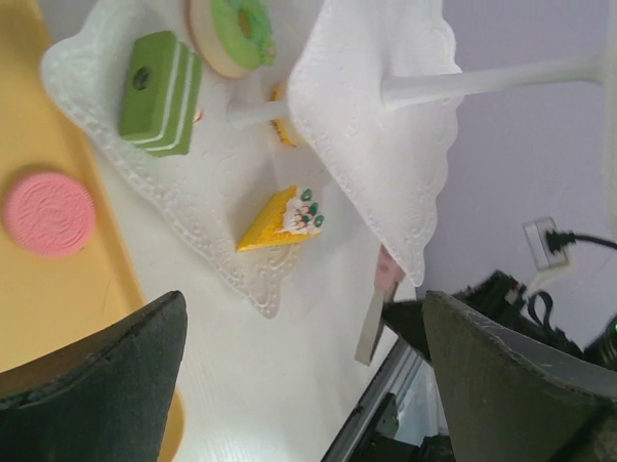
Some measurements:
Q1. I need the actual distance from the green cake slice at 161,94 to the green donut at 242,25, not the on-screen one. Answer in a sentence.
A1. The green donut at 242,25 lies at a distance from the green cake slice at 161,94 of about 100 mm.

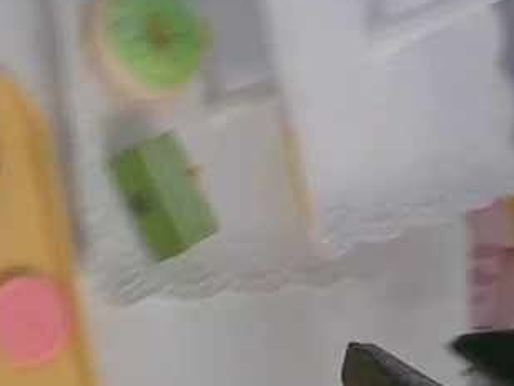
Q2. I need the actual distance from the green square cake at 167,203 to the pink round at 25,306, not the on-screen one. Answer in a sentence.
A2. The pink round at 25,306 lies at a distance from the green square cake at 167,203 of about 97 mm.

